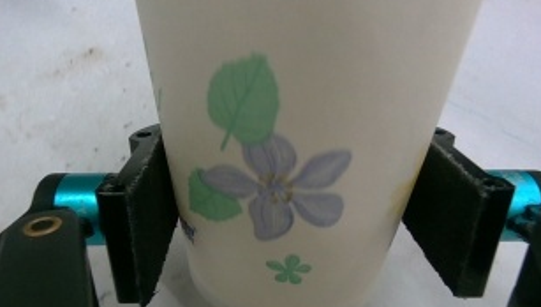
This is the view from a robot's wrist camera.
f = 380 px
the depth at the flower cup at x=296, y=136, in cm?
about 6.3 cm

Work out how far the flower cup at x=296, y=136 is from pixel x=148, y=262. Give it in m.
about 0.042 m

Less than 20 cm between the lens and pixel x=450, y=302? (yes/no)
yes

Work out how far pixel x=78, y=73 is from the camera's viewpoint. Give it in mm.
about 162 mm

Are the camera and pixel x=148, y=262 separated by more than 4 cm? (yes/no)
yes

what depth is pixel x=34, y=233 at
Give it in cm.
about 6.4 cm

